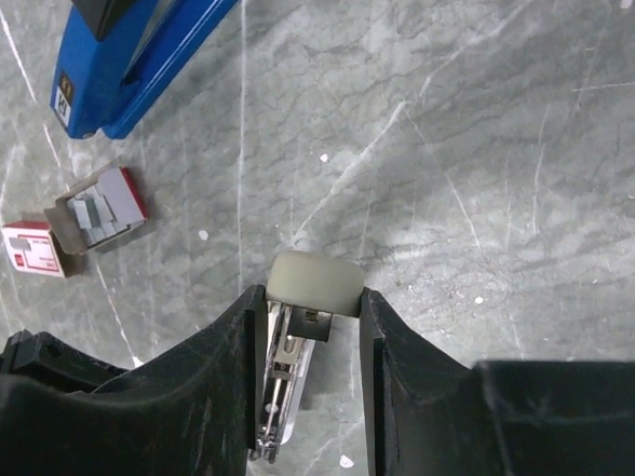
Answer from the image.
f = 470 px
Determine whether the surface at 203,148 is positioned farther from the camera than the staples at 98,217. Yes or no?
No
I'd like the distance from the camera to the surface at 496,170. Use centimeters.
18.4 cm
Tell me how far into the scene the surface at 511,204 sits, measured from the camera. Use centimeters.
18.5 cm
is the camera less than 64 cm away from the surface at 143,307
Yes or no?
Yes
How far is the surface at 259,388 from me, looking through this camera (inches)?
5.1 in
